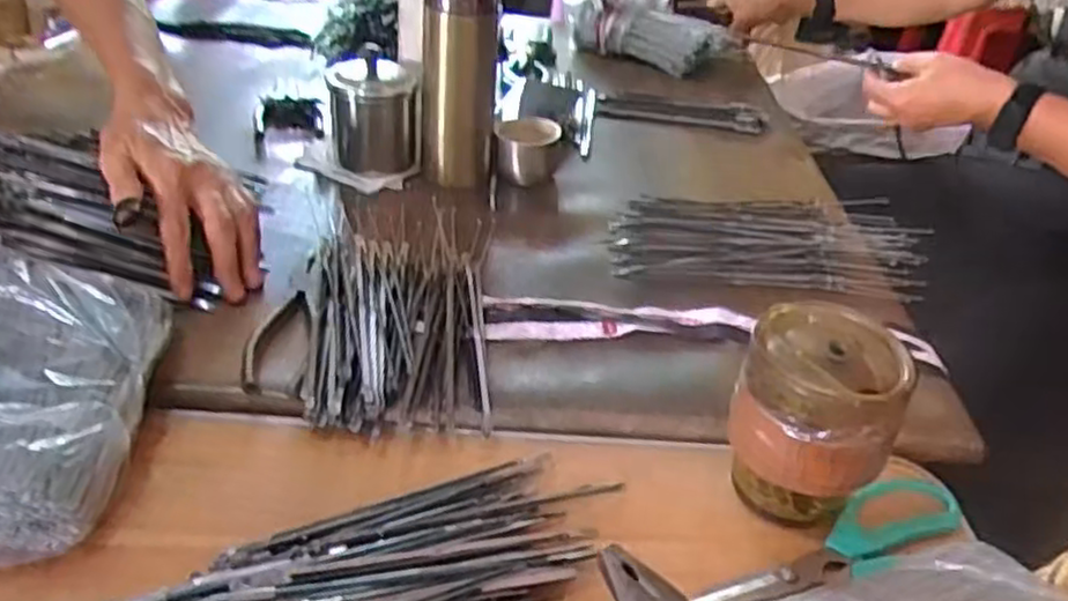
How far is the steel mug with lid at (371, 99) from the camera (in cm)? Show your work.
Edges: (370, 42), (370, 173)
Actual size ≈ 12.4 cm
Size in pixels = 173 - 42 = 131 px
Focal length ≈ 810 px
Depth = focal length · actual size / size in pixels = 810 · 12.4 / 131 = 76.7 cm
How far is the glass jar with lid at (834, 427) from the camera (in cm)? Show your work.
Edges: (809, 300), (809, 524)
Actual size ≈ 12.6 cm
Size in pixels = 524 - 300 = 224 px
Depth = focal length · actual size / size in pixels = 810 · 12.6 / 224 = 45.6 cm
